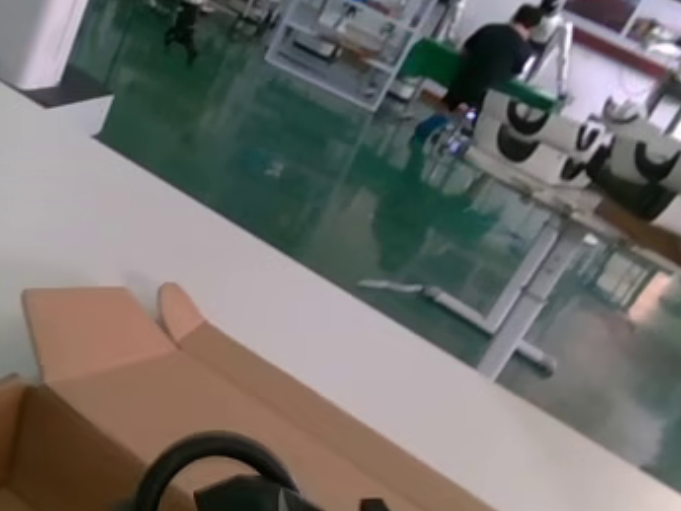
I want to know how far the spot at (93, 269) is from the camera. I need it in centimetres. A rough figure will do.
approx. 53 cm
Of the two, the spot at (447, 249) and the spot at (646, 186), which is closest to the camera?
the spot at (646, 186)
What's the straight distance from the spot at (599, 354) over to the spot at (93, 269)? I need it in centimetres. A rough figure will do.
approx. 315 cm
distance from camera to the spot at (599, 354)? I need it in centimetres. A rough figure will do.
approx. 339 cm
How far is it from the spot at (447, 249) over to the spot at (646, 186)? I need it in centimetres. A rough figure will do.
approx. 214 cm
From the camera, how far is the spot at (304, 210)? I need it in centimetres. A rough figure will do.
approx. 333 cm
